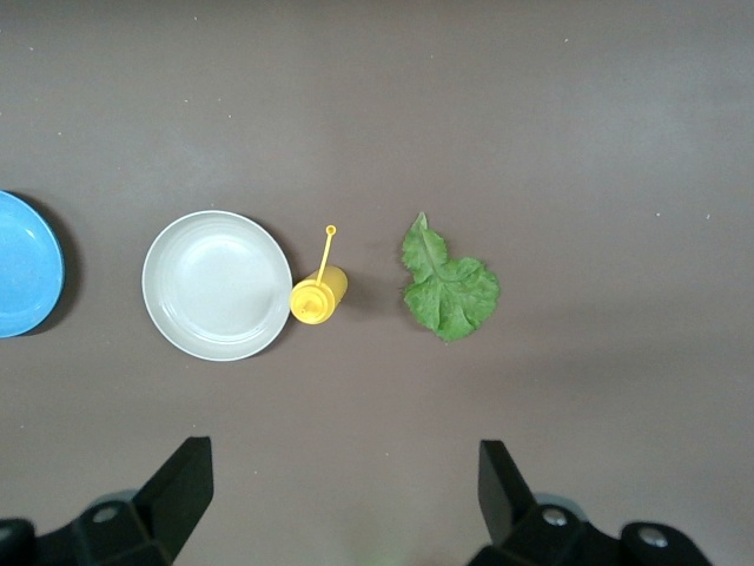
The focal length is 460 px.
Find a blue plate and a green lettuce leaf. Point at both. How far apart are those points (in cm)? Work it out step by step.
Blue plate: pixel (30, 248), depth: about 59.9 cm
Green lettuce leaf: pixel (451, 297), depth: about 60.3 cm
Difference in the image plane: about 56.3 cm
Depth difference = 60.3 - 59.9 = 0.4 cm
Distance = sqrt(difference in the image plane^2 + depth difference^2) = sqrt(56.3^2 + 0.4^2) = 56.3 cm
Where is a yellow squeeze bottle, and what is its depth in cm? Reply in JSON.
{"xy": [315, 297], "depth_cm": 45.9}
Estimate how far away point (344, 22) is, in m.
0.561
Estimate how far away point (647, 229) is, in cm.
59.2
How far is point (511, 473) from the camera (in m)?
0.124
